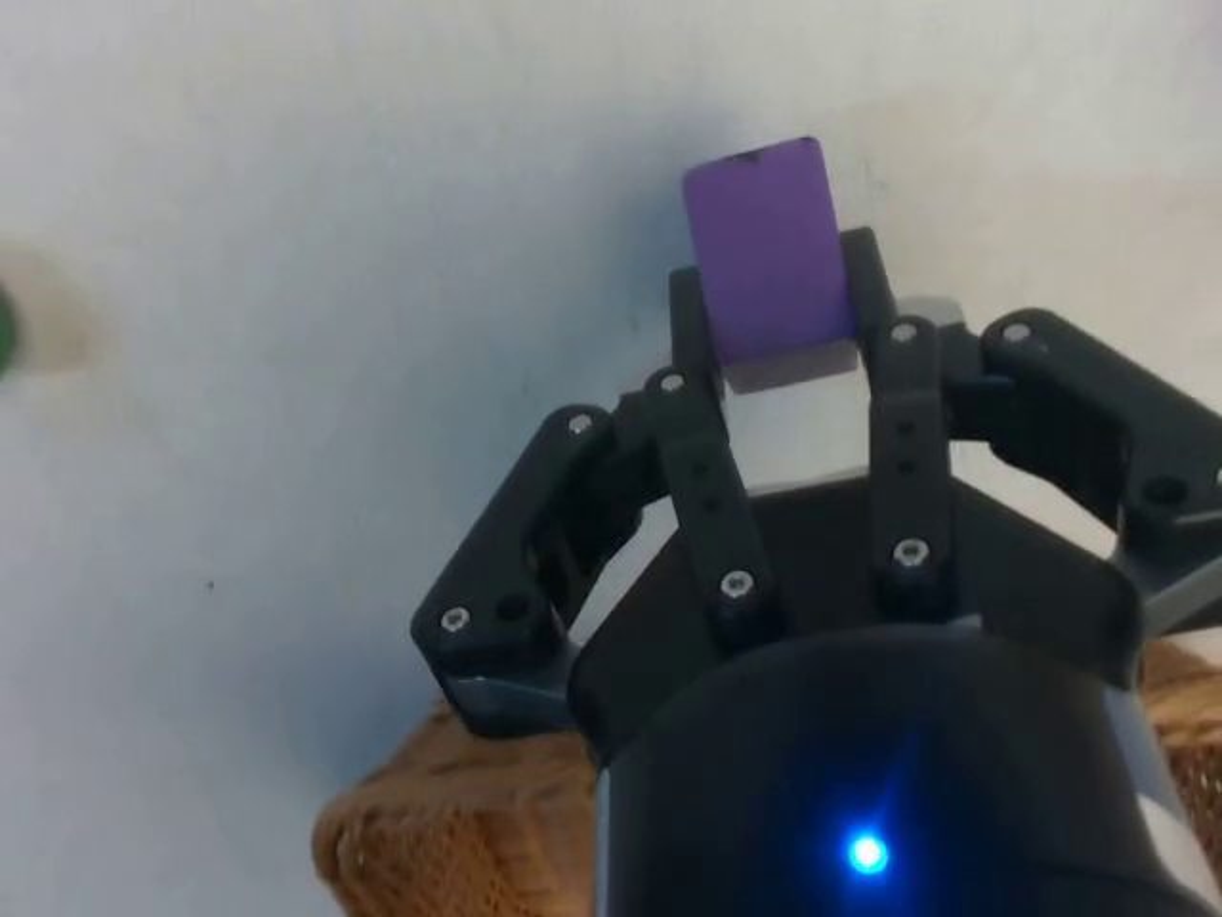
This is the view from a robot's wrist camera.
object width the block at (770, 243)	0.024 meters
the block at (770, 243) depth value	0.205 meters
